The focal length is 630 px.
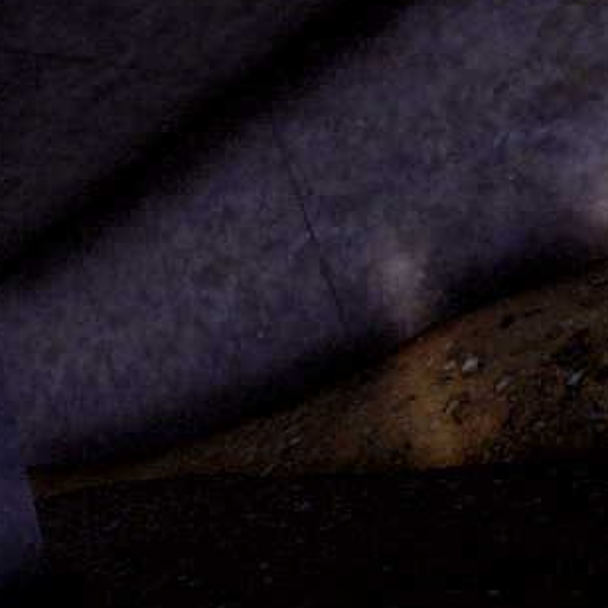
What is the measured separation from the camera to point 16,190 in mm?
6797

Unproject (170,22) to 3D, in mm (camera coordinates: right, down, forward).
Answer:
(-1049, -2225, 4668)

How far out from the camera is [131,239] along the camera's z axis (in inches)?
318

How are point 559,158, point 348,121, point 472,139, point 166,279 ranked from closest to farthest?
point 559,158 → point 472,139 → point 348,121 → point 166,279

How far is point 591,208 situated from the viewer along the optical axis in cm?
483

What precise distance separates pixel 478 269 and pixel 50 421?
7.46 m

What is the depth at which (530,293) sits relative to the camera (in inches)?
184

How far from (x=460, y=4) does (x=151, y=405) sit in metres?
5.91

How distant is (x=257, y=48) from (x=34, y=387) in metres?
7.15

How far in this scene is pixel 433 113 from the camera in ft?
17.6

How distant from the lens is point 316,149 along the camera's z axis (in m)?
6.12

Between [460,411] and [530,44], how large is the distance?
2880 mm

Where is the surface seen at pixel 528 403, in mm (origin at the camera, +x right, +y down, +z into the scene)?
(1093, 474, 3472)

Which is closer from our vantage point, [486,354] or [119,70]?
[486,354]

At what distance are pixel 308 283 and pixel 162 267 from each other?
226cm

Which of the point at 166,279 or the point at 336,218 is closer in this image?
the point at 336,218

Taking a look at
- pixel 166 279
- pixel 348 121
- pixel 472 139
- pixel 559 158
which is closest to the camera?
pixel 559 158

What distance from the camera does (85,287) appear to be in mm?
8867

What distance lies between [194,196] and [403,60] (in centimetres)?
293

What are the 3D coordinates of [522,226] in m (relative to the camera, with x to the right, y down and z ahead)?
(1.64, -0.63, 5.13)

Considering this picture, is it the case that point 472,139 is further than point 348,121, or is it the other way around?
point 348,121

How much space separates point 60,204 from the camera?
25.4 feet

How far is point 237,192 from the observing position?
22.4ft
